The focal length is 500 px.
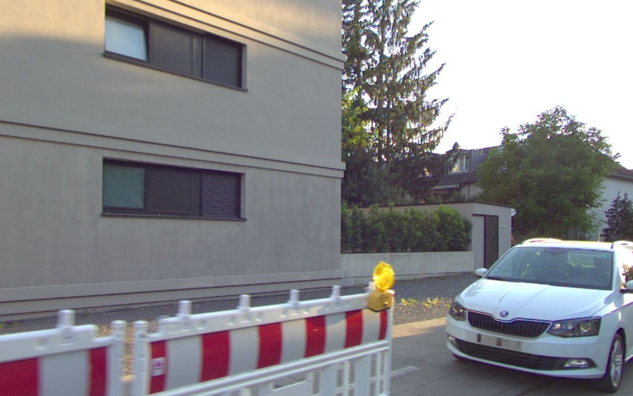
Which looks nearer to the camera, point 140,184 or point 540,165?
point 140,184

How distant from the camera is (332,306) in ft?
33.5

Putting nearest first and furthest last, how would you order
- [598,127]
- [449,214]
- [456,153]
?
[449,214] < [598,127] < [456,153]

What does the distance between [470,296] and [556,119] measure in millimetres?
28848

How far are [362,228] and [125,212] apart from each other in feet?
25.7

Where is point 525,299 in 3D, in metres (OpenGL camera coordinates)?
(2.16, -1.02, -5.44)

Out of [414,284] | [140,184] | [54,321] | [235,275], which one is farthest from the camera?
[414,284]

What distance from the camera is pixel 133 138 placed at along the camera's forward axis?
9455 millimetres

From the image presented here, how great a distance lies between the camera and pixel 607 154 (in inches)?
1274

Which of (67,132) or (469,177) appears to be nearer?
(67,132)

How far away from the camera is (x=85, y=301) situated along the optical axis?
855cm

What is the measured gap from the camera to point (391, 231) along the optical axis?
16.3m

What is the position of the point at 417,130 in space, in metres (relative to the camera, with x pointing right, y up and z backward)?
(7.65, 4.91, -39.83)

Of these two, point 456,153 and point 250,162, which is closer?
point 250,162

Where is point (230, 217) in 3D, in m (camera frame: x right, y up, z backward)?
(-1.94, -0.41, -11.06)

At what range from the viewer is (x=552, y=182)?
30.2 metres

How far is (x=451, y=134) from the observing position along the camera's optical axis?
36493 mm

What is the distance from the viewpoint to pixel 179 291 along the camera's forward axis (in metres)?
10.00

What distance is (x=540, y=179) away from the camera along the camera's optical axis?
30.6 meters

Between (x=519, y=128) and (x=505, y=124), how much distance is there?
205cm

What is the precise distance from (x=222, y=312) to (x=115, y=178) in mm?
3256

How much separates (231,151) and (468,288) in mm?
6541

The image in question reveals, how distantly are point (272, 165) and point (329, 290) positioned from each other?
3.46m
